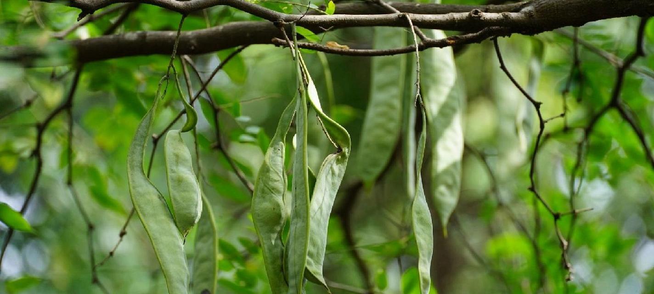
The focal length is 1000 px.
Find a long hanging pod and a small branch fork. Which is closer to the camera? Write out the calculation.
Long hanging pod: at (324, 182), depth ≈ 68.0 cm
Small branch fork: at (532, 172), depth ≈ 96.7 cm
Depths: 68.0 < 96.7
Closer: long hanging pod
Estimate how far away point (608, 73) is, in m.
1.281
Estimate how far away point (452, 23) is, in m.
0.760
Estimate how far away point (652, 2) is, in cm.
73.5
